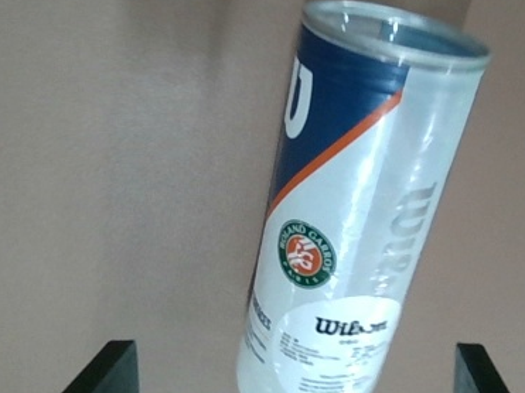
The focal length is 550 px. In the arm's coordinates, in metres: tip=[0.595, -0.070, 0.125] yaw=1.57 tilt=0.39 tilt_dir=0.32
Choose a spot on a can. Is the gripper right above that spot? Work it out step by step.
Can: at (387, 75)
Where the gripper would land: (281, 243)
Offset right in the image ≈ 0.039 m
Offset up in the image ≈ 0.073 m
Image right, in the arm's axes = (cos(yaw), sin(yaw)) = (cos(1.57), sin(1.57)) = (0.001, 1.000)
Image up, in the arm's axes = (-sin(yaw), cos(yaw)) = (-1.000, 0.001)
Move = offset right × image right + offset up × image up = 0.039 × (0.001, 1.000) + 0.073 × (-1.000, 0.001) = (-0.073, 0.039) m
New position = tip + move = (0.595, -0.070) + (-0.073, 0.039) = (0.522, -0.031) m
Length of the move = √((-0.073)² + 0.039²) = 0.083 m
Lined up (within 0.02 m)? 0.083 ≥ 0.02, so no
